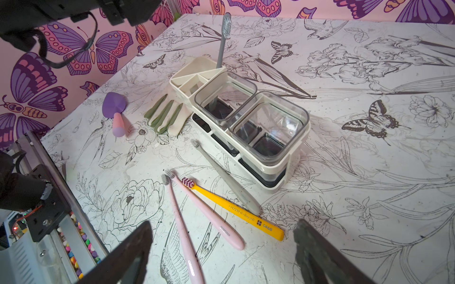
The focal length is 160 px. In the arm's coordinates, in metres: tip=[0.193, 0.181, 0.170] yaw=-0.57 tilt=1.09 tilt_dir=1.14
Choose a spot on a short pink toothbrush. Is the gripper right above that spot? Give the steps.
Short pink toothbrush: at (204, 211)
Going straight down, the gripper lands at: (253, 247)
Gap right in the picture ≈ -0.072 m
Gap up in the picture ≈ 0.046 m
Picture right, in the arm's axes = (cos(yaw), sin(yaw)) = (cos(-0.57), sin(-0.57)) = (0.842, -0.540)
Picture up, in the arm's axes = (-sin(yaw), cos(yaw)) = (0.540, 0.842)
Move = gap right * picture right + gap up * picture up = -0.072 * (0.842, -0.540) + 0.046 * (0.540, 0.842) = (-0.036, 0.078) m
Target = tip + move = (0.193, 0.181) + (-0.036, 0.078) = (0.157, 0.259) m
Length of the move = sqrt((-0.036)^2 + 0.078^2) = 0.086 m
Lined up (within 0.02 m)? 0.086 >= 0.02, so no
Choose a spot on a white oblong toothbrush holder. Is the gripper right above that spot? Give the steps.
White oblong toothbrush holder: at (273, 169)
Going straight down, the gripper lands at: (253, 247)
Gap right in the picture ≈ 0.038 m
Gap up in the picture ≈ 0.063 m
Picture right, in the arm's axes = (cos(yaw), sin(yaw)) = (cos(-0.57), sin(-0.57)) = (0.842, -0.540)
Picture up, in the arm's axes = (-sin(yaw), cos(yaw)) = (0.540, 0.842)
Move = gap right * picture right + gap up * picture up = 0.038 * (0.842, -0.540) + 0.063 * (0.540, 0.842) = (0.066, 0.033) m
Target = tip + move = (0.193, 0.181) + (0.066, 0.033) = (0.259, 0.214) m
Length of the move = sqrt(0.066^2 + 0.033^2) = 0.074 m
Lined up (within 0.02 m)? 0.074 >= 0.02, so no
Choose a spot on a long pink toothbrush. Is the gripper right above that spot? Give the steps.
Long pink toothbrush: at (182, 236)
Going straight down, the gripper lands at: (253, 247)
Gap right in the picture ≈ -0.108 m
Gap up in the picture ≈ 0.014 m
Picture right, in the arm's axes = (cos(yaw), sin(yaw)) = (cos(-0.57), sin(-0.57)) = (0.842, -0.540)
Picture up, in the arm's axes = (-sin(yaw), cos(yaw)) = (0.540, 0.842)
Move = gap right * picture right + gap up * picture up = -0.108 * (0.842, -0.540) + 0.014 * (0.540, 0.842) = (-0.083, 0.070) m
Target = tip + move = (0.193, 0.181) + (-0.083, 0.070) = (0.110, 0.251) m
Length of the move = sqrt((-0.083)^2 + 0.070^2) = 0.109 m
Lined up (within 0.02 m)? 0.109 >= 0.02, so no
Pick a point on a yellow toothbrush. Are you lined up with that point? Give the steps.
Yellow toothbrush: at (236, 209)
Going straight down, the gripper lands at: (253, 247)
Gap right in the picture ≈ -0.021 m
Gap up in the picture ≈ 0.046 m
Picture right, in the arm's axes = (cos(yaw), sin(yaw)) = (cos(-0.57), sin(-0.57)) = (0.842, -0.540)
Picture up, in the arm's axes = (-sin(yaw), cos(yaw)) = (0.540, 0.842)
Move = gap right * picture right + gap up * picture up = -0.021 * (0.842, -0.540) + 0.046 * (0.540, 0.842) = (0.007, 0.050) m
Target = tip + move = (0.193, 0.181) + (0.007, 0.050) = (0.200, 0.231) m
Length of the move = sqrt(0.007^2 + 0.050^2) = 0.050 m
Lined up (within 0.02 m)? 0.050 >= 0.02, so no
